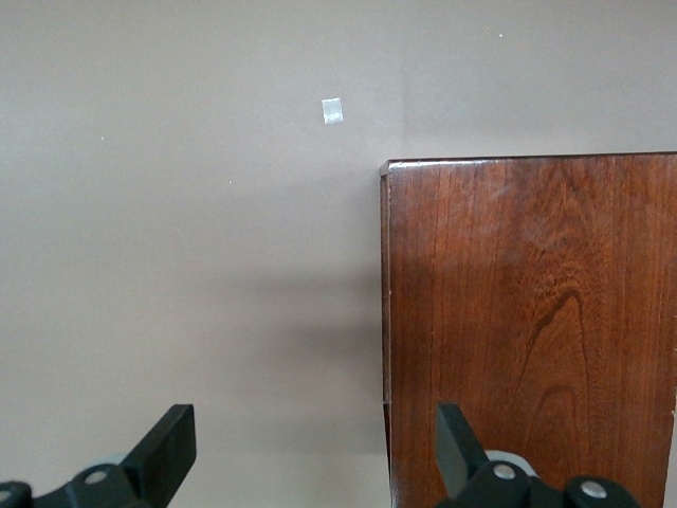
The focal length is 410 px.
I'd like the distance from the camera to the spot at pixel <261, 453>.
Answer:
about 24.7 in
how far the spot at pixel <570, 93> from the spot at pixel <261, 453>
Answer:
about 26.2 in
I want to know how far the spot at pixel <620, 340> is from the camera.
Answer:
about 14.1 in
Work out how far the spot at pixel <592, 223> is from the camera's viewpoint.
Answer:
about 13.4 in
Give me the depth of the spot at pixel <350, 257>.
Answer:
about 22.3 in
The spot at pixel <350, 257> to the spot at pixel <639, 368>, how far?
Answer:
about 13.4 in
